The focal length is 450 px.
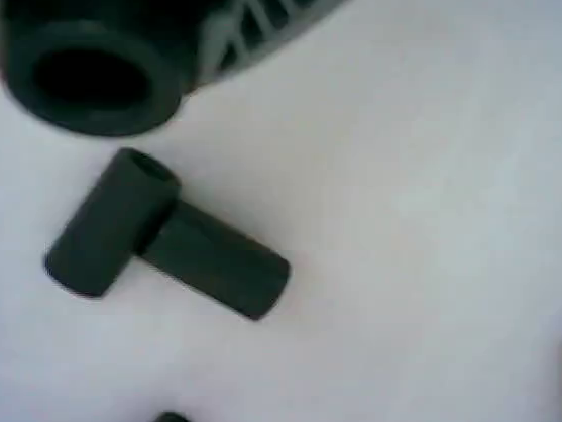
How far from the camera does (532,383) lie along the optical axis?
23.0 cm

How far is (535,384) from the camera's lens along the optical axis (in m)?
0.229

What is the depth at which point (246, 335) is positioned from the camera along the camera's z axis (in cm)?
24.2

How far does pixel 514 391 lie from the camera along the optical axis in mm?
228

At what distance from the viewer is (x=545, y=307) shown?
24.4cm

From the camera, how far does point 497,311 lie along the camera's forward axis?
24.4cm

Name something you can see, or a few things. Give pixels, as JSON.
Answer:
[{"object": "black sleeve", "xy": [97, 233]}]

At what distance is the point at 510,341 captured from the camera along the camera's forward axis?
0.238 metres
